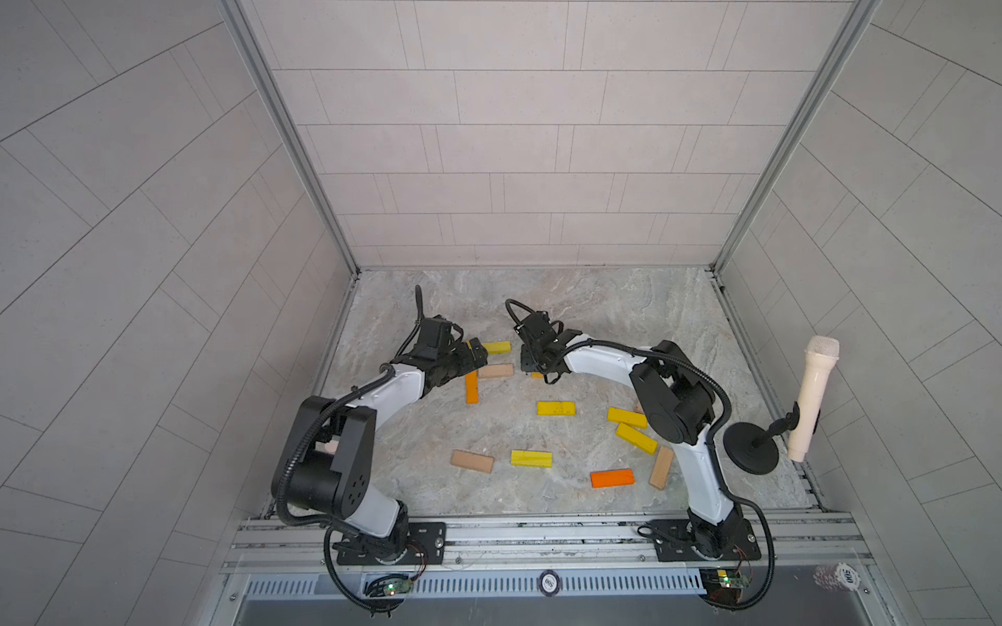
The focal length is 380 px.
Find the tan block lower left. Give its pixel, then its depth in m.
(469, 460), 0.845 m
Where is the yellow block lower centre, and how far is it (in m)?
(541, 458), 0.848 m
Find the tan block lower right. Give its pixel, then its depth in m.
(661, 466), 0.836 m
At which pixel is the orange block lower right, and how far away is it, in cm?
(598, 478), 82.5 cm
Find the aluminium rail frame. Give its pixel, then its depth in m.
(625, 543), 0.760 m
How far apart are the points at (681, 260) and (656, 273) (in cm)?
11.4
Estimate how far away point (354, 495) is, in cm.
46.1
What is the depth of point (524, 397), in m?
0.94
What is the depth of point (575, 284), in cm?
120.1
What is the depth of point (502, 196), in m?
1.07
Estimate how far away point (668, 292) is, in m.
1.17
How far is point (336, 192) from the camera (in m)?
1.04
